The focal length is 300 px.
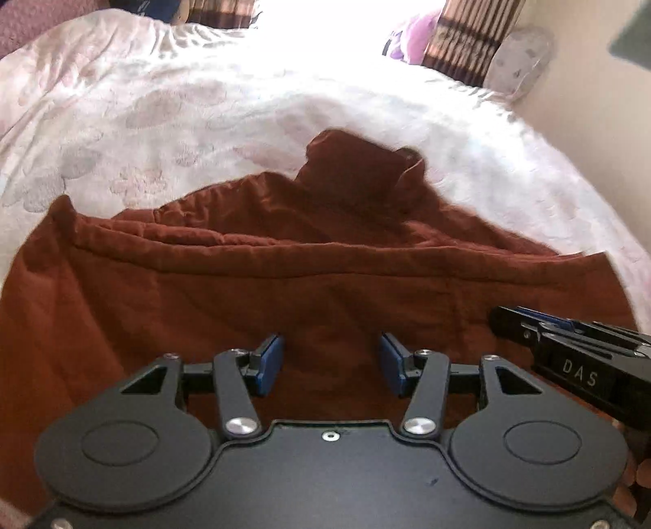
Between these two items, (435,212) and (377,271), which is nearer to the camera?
(377,271)

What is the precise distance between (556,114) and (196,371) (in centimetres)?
219.0

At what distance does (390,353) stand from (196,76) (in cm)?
69.7

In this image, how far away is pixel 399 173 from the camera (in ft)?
0.822

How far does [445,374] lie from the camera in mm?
86

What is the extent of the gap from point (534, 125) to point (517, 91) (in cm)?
27.7

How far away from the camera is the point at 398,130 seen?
0.511m

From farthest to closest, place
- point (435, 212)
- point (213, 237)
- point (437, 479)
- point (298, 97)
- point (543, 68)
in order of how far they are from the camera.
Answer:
point (543, 68), point (298, 97), point (435, 212), point (213, 237), point (437, 479)

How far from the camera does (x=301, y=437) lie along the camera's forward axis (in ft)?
0.192

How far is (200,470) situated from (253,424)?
0.063 feet

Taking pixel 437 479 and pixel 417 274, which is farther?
pixel 417 274

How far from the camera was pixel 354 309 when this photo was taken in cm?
17.2

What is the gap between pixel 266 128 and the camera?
0.414 m

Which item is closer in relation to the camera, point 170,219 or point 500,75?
point 170,219

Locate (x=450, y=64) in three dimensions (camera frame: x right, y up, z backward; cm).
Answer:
(81.2, 137.4, -161.8)

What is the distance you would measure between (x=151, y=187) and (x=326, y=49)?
1139 mm

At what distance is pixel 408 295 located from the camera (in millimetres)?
177

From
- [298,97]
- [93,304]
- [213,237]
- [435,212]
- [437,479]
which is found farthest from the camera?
[298,97]

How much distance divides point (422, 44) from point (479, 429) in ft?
7.448

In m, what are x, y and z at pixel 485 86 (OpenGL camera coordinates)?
(1.074, 1.254, -1.652)

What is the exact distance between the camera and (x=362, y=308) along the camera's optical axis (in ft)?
0.564

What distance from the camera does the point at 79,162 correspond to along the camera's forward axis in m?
0.280

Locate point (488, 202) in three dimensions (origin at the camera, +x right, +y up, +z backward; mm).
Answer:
(243, 98, -417)
